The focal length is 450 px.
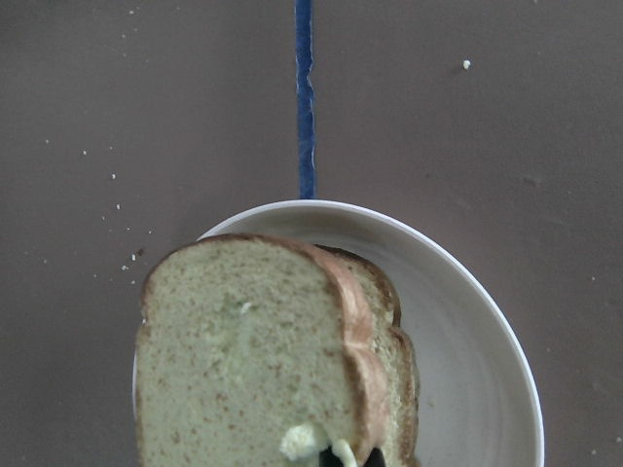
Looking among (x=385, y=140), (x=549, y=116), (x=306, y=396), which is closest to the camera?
(x=306, y=396)

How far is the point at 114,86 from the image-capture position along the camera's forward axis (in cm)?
28.2

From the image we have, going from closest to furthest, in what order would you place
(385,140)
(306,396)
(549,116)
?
(306,396) → (549,116) → (385,140)

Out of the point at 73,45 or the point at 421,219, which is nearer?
the point at 421,219

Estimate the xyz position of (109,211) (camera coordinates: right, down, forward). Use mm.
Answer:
(-129, -13, 285)

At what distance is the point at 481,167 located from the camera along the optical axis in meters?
0.21

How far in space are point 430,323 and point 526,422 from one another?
0.06 metres

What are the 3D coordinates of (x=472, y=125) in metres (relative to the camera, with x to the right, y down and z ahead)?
(0.074, -0.050, 0.209)

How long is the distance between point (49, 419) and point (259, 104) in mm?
258

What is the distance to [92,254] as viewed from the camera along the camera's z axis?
0.955 feet

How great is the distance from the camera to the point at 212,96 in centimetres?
25.7

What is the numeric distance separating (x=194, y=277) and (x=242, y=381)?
0.04 m

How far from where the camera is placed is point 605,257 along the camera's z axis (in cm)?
19.2

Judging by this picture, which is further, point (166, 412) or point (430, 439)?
point (430, 439)

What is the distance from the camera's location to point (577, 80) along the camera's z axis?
194mm

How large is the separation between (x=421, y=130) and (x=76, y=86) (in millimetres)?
225

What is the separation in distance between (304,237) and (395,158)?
61 millimetres

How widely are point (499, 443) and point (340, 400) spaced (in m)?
0.11

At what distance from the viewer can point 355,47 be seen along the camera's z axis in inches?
8.96

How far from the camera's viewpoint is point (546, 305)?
0.20 metres

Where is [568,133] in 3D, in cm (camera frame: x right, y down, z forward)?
(11.2, -4.3, 19.6)

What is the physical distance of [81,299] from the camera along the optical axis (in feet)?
0.97
